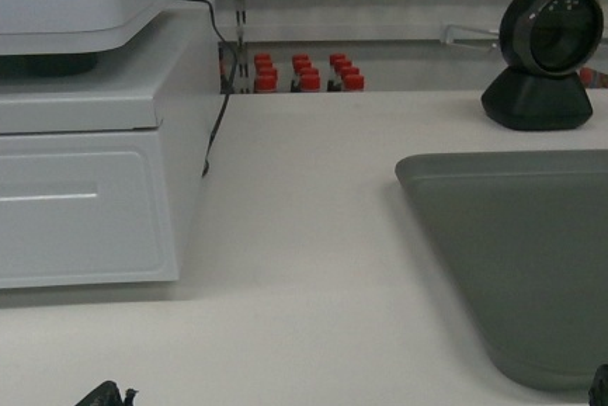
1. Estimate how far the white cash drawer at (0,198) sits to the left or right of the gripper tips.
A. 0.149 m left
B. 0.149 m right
A. 0.149 m left
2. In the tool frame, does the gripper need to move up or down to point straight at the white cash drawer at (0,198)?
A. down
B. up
A. down
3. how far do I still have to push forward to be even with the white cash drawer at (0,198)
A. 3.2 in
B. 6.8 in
B. 6.8 in
